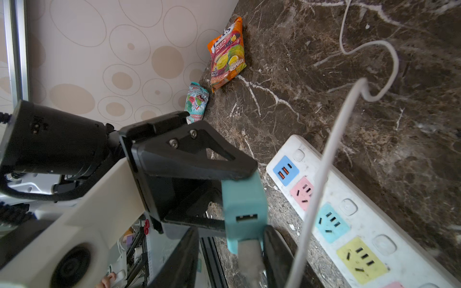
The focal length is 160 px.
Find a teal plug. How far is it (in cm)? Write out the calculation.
Pixel: (244, 193)
Edges: (223, 214), (267, 209)
Apparent size = sqrt((267 - 223)^2 + (214 - 209)^2) = 44 px
True size: about 2.4 cm
Distance from the camera = focal length * true size / apparent size = 160 * 2.4 / 44 = 8.7 cm
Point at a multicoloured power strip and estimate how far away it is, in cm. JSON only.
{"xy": [378, 258], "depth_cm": 16.8}
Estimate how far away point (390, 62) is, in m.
0.202
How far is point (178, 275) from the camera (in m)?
0.063
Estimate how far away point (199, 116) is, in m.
0.512
